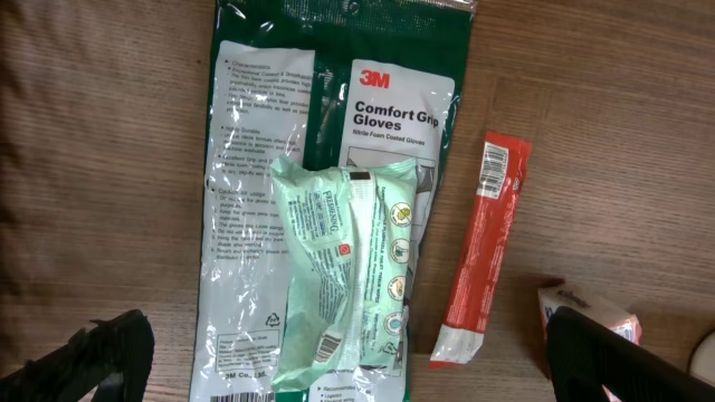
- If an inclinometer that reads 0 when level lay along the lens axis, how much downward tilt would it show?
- 80 deg
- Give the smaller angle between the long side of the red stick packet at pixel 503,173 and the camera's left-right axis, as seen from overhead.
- 76 deg
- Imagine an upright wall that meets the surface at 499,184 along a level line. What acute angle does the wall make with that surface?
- 84 deg
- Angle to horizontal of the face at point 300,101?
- 2 deg
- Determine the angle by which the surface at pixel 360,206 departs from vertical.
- 78 deg
